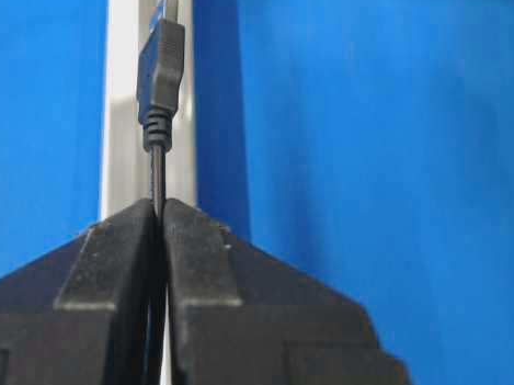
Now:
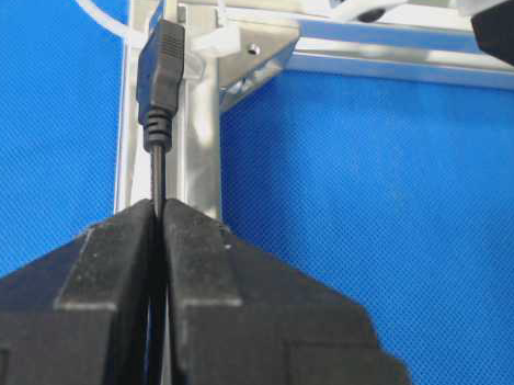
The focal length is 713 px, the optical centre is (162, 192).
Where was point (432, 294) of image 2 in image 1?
[379, 134]
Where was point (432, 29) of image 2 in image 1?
out of view
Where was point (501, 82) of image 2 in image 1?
out of view
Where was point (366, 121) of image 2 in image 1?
out of view
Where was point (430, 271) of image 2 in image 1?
[377, 116]
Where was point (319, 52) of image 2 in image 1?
out of view
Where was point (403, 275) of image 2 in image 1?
[354, 119]
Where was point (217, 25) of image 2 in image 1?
out of view
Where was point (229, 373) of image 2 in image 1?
on the gripper
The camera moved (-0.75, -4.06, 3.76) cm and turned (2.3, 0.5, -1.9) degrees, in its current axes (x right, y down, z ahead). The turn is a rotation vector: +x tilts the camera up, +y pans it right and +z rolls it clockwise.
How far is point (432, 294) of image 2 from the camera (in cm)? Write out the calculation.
Match in image 1: (379, 134)
Lens distortion: small
Corrected for the turn = (379, 134) rotated by (-2.3, -0.5, 1.9) degrees = (373, 170)
Disparity in y = 170 − 294 = -124 px
Pixels from centre = 170 − 192 = -22 px
Depth = (focal length × move down − pixels from centre × move ahead) ÷ disparity = (713 × (-4.06) − (-22) × 3.76) ÷ (-124) = (-2894.78 − (-82.72)) ÷ (-124) = -2812.06 ÷ (-124) = 22.7 cm
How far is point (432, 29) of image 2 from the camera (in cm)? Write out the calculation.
Match in image 1: out of view, so can't triangulate
Estimated depth ≈ 24.1 cm
